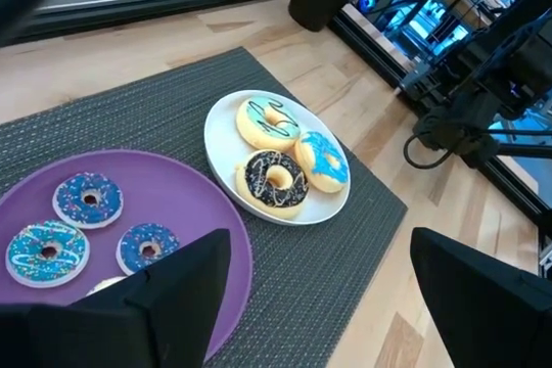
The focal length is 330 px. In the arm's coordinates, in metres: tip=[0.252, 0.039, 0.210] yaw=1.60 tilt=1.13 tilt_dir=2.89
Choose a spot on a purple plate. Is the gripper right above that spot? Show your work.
Purple plate: pixel (5, 204)
Where the gripper would land: (166, 367)
Error right in the picture: about -0.140 m
Error up in the picture: about 0.083 m
Picture right, in the arm's axes = (cos(yaw), sin(yaw)) = (cos(1.60), sin(1.60)) = (-0.029, 1.000)
Picture up, in the arm's axes = (-sin(yaw), cos(yaw)) = (-1.000, -0.029)
Move = error right * picture right + error up * picture up = -0.140 * (-0.029, 1.000) + 0.083 * (-1.000, -0.029) = (-0.079, -0.142) m
Goal = tip + move = (0.252, 0.039) + (-0.079, -0.142) = (0.173, -0.103) m
Length of the move = sqrt((-0.079)^2 + (-0.142)^2) = 0.162 m
Lined up (within 0.02 m)? 0.162 >= 0.02, so no
